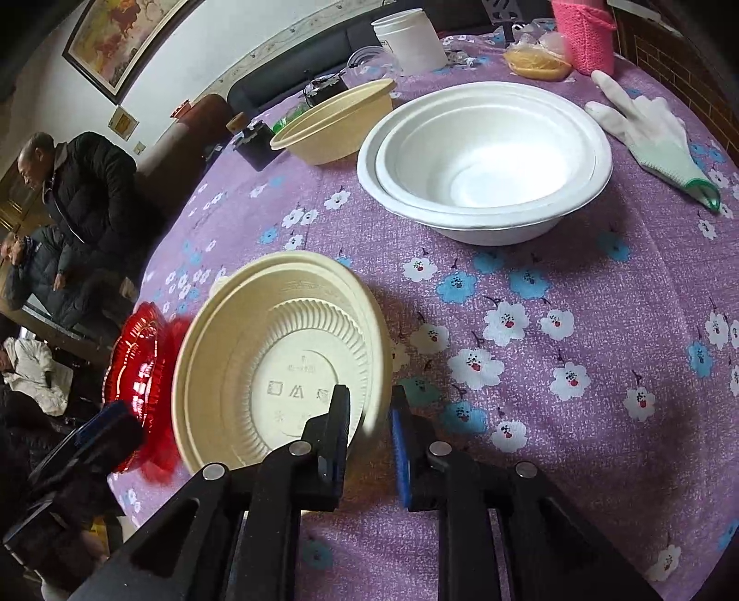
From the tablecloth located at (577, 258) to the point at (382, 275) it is 12.2cm.
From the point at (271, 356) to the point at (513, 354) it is 14.4cm.
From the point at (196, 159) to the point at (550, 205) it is 171.4cm.
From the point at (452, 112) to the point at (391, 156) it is 6.6cm.
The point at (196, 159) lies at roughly 118.9cm from the camera.
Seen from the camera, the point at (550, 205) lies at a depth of 9.0cm.
